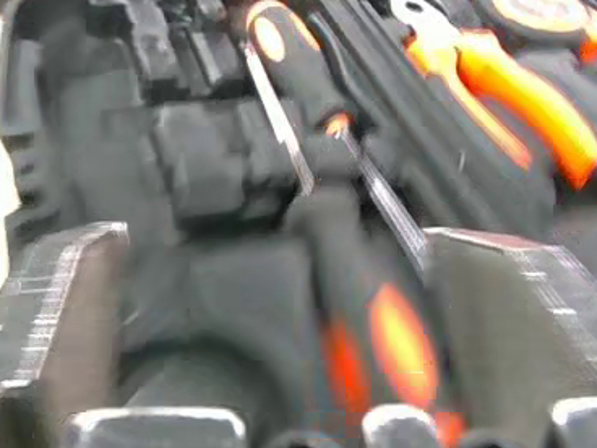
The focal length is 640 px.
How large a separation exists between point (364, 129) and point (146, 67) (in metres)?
0.088

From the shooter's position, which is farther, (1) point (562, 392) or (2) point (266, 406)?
(2) point (266, 406)

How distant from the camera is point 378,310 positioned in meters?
0.175

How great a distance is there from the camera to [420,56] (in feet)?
0.885

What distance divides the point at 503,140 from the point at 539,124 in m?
0.027

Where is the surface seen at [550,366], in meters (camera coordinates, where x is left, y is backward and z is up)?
(-0.027, -0.071, -0.015)

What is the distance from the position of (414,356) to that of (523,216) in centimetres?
6.5

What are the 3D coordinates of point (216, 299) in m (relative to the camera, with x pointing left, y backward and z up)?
(0.022, -0.172, -0.020)

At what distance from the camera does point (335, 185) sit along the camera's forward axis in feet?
0.701

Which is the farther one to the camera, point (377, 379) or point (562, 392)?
point (377, 379)

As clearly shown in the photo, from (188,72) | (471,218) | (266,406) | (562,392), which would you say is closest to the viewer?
(562,392)

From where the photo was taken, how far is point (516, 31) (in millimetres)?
297

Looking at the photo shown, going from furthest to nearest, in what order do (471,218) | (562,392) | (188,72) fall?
(188,72) > (471,218) > (562,392)

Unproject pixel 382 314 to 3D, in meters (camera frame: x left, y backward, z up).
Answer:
(-0.022, -0.175, -0.024)

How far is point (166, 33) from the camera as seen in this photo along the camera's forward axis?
0.861ft

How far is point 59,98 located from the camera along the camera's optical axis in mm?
244

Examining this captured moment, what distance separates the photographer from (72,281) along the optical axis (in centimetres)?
7.5

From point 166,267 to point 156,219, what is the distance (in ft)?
0.082

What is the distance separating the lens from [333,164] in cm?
21.8

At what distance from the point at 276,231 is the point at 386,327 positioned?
5.3 cm

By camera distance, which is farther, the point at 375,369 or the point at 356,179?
the point at 356,179

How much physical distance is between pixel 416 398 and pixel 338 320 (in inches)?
1.15

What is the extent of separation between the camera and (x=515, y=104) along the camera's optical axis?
26.2cm
